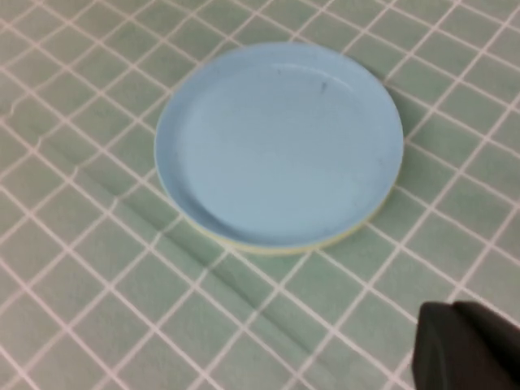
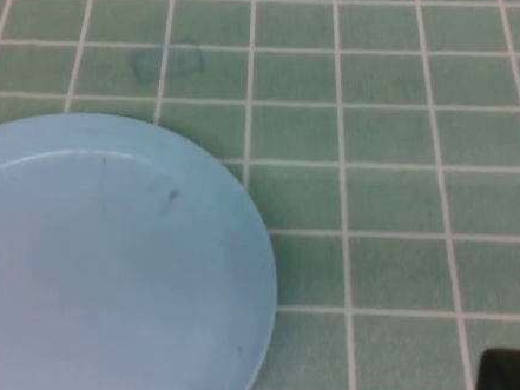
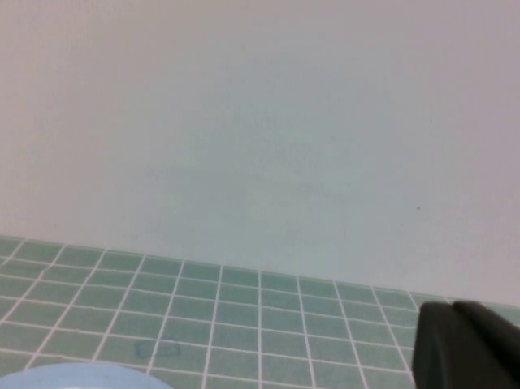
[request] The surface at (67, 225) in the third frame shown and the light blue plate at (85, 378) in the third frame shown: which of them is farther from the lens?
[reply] surface at (67, 225) in the third frame shown
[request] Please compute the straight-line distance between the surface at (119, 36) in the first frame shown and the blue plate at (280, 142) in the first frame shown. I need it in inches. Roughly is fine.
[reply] 8
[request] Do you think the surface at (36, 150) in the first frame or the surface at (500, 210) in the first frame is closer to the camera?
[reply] surface at (500, 210) in the first frame
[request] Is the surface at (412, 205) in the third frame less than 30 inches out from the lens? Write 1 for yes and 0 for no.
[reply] 1
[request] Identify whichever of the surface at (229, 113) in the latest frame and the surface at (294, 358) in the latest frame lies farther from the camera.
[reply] surface at (229, 113) in the latest frame
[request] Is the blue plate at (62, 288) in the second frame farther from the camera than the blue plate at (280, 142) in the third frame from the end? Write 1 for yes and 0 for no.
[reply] 0
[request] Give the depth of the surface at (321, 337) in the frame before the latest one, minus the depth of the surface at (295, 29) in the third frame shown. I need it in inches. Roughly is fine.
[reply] -8
